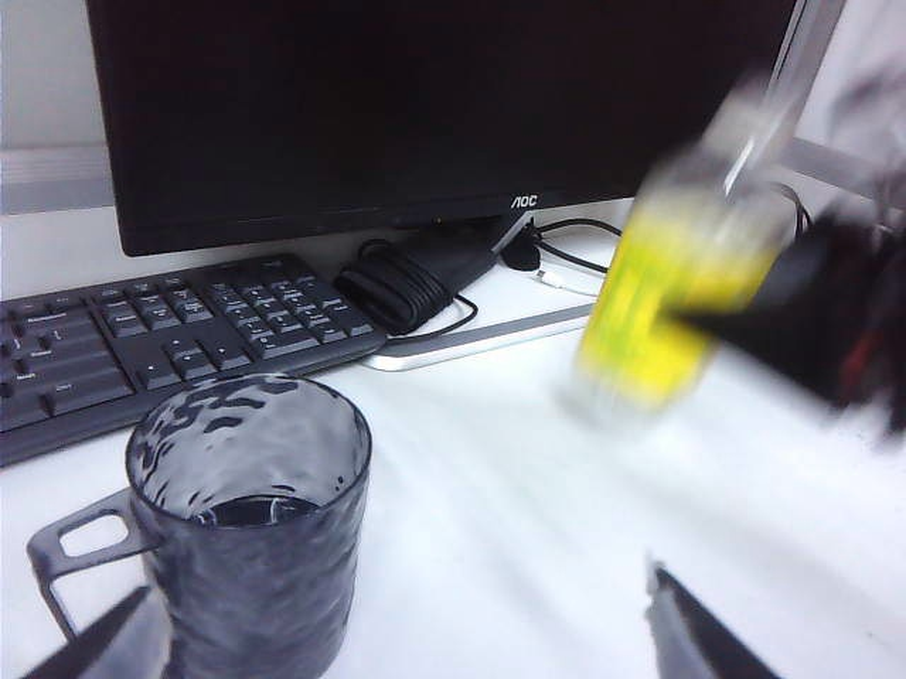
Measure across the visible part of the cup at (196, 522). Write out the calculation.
Physical span ≈ 8.4 cm
Edge pixels: (85, 508), (355, 544)
Apparent span = √((355 − 85)² + (544 − 508)²) = 272 px
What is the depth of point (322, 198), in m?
0.39
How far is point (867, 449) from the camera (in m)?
0.43
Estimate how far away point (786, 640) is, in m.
0.29
